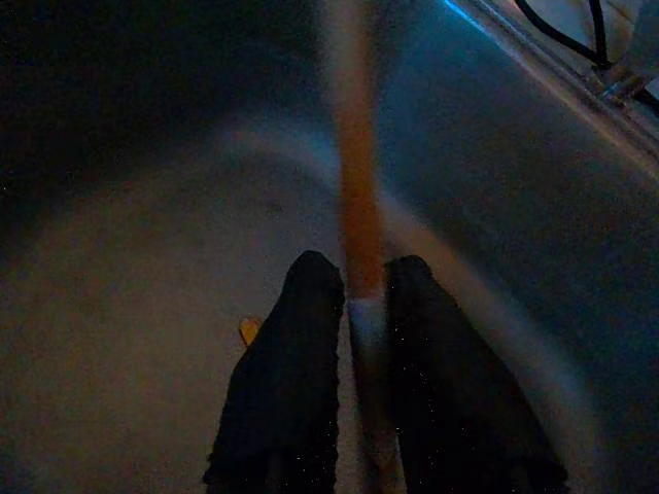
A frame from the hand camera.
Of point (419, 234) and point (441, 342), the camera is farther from point (419, 234).
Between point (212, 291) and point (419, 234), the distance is 6.9 inches.
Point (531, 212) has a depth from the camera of 12.1 inches.
